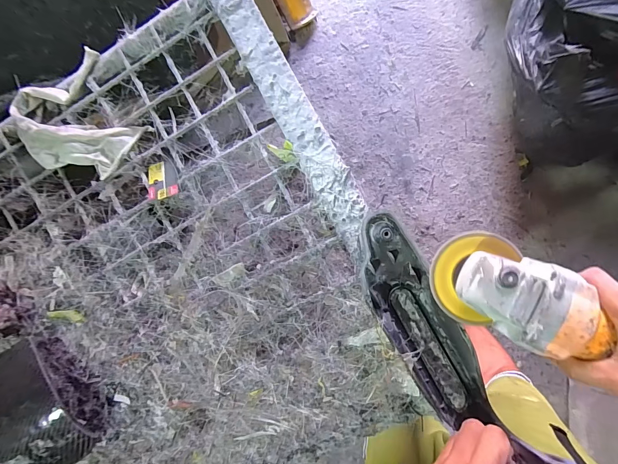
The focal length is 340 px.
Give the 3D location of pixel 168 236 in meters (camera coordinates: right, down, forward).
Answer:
(-0.189, 0.006, 0.483)

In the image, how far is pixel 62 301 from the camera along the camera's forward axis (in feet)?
1.74

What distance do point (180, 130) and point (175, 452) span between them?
44.9cm

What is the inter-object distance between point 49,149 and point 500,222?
125.8 cm

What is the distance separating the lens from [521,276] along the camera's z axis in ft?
0.92

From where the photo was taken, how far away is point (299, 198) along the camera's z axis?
17.21 inches

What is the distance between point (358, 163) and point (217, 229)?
87.4cm

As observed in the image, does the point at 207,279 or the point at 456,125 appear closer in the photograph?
the point at 207,279

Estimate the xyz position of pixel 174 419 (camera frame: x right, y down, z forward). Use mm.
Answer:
(-186, 262, 498)

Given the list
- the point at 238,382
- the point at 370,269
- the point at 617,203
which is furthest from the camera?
the point at 617,203

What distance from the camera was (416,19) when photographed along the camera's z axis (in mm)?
1228

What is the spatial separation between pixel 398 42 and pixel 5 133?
1.18 metres

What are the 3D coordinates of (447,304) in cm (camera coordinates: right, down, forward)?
(14.6, 7.6, 35.2)

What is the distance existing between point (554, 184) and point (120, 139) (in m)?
1.32

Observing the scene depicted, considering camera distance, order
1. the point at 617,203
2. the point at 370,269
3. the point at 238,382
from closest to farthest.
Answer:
the point at 370,269 < the point at 238,382 < the point at 617,203

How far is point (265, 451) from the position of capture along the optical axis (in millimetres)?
466

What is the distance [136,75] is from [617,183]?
4.798 feet

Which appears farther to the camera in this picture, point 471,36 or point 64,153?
point 471,36

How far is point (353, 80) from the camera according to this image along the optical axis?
1.26 m

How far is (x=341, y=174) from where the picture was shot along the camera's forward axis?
416mm

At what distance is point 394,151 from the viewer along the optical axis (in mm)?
1235

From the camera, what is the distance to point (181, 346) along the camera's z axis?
1.609ft

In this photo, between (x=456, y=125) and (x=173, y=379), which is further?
(x=456, y=125)
